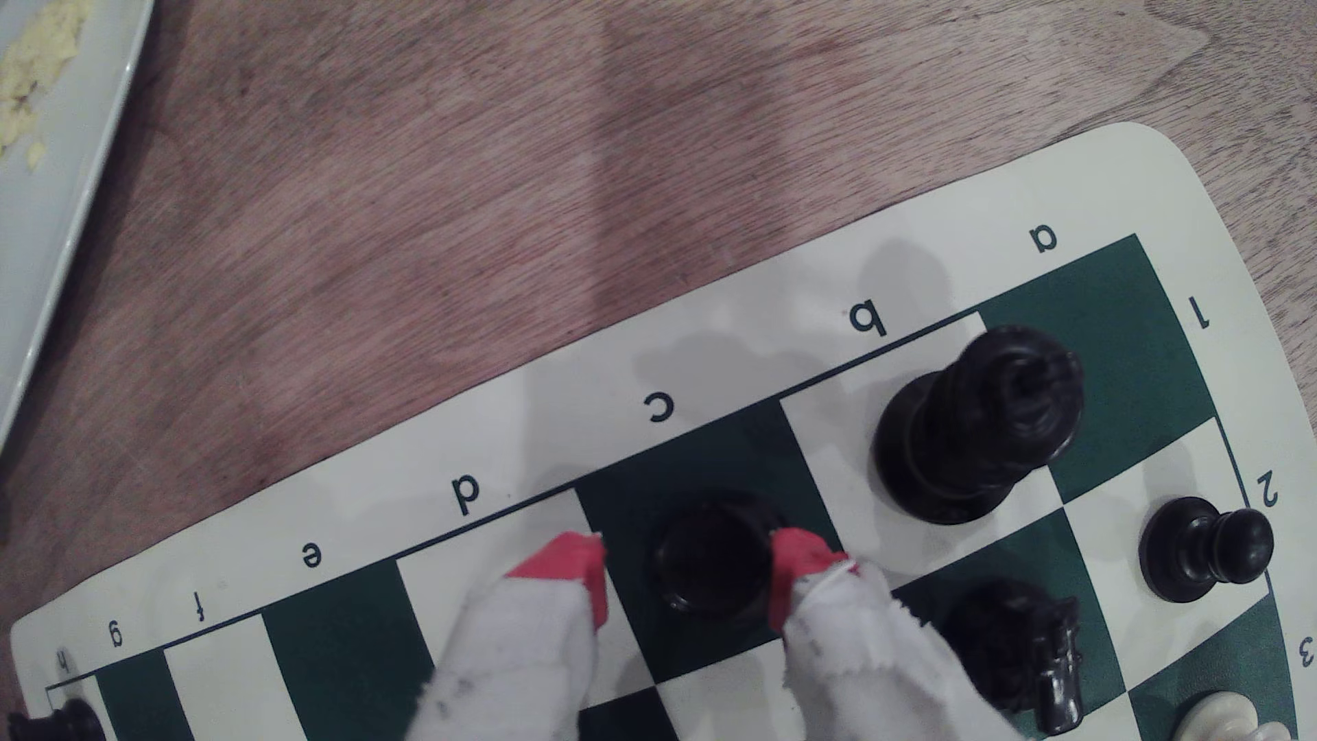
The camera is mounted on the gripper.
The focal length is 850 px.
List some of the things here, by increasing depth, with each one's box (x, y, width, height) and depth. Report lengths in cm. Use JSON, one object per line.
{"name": "chess board mat", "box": [11, 124, 1306, 617], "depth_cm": 14.5}
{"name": "white plate", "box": [0, 0, 153, 444], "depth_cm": 17.3}

